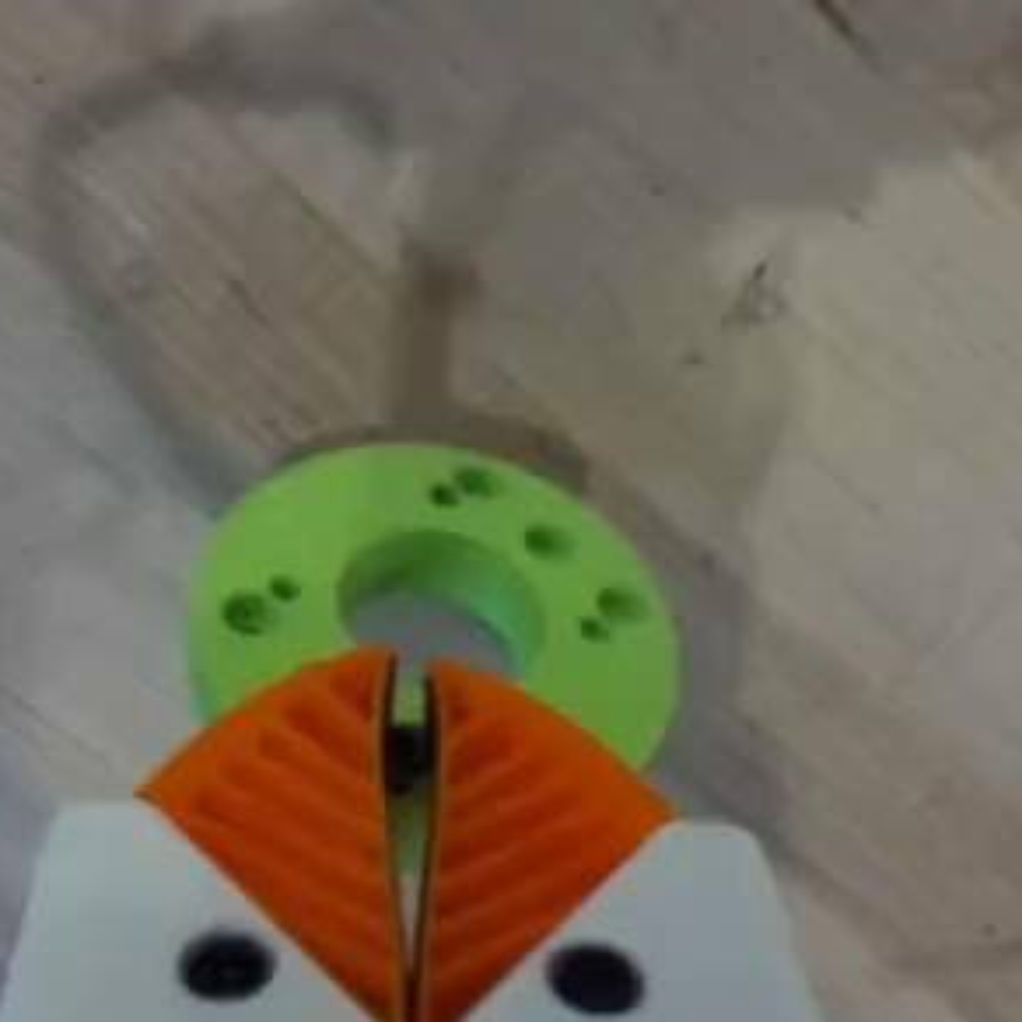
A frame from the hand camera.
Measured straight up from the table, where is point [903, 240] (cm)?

0.0 centimeters

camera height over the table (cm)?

26.4 centimeters

